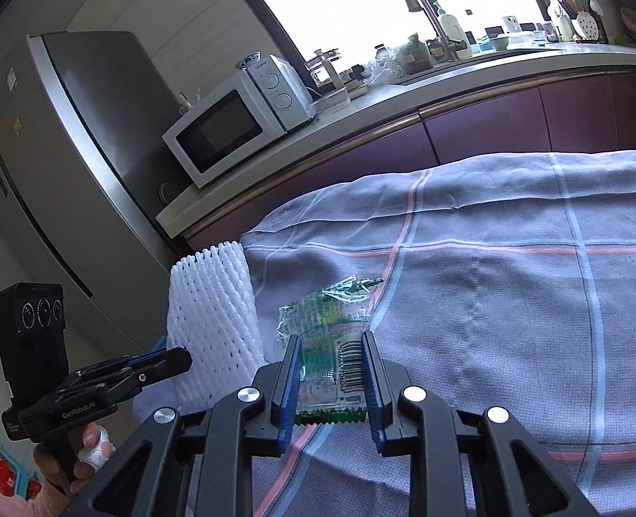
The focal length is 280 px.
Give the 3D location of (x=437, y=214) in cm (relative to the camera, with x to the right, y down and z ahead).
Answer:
(12.3, -4.7, 26.9)

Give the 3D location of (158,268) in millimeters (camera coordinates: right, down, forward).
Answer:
(-478, 25, 742)

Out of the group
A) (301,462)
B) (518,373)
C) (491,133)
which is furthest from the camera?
(491,133)

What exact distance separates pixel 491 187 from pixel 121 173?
0.909 metres

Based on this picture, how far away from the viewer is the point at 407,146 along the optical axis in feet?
1.911

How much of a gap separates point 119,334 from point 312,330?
1.279m

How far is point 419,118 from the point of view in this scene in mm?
541

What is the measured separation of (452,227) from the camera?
24.5cm

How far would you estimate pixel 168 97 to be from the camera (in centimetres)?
97.8

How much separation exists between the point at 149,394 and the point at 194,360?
0.189 metres

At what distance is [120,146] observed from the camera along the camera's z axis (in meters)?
0.682

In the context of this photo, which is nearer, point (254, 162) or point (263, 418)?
point (263, 418)

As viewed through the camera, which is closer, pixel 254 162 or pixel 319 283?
pixel 319 283

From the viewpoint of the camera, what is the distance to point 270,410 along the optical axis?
0.243 ft

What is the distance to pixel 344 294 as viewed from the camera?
0.135 m

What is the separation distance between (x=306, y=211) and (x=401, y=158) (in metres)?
0.332

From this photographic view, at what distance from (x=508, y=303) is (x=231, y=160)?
0.869 meters

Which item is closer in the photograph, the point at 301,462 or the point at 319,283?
the point at 301,462

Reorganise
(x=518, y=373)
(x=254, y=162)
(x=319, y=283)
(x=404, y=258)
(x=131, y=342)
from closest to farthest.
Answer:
(x=518, y=373)
(x=404, y=258)
(x=319, y=283)
(x=254, y=162)
(x=131, y=342)

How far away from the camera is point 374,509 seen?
0.101 m

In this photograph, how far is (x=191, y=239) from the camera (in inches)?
30.93

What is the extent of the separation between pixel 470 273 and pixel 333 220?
20.4 centimetres

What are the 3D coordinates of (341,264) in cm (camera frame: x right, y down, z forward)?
(2.3, 0.6, 27.6)
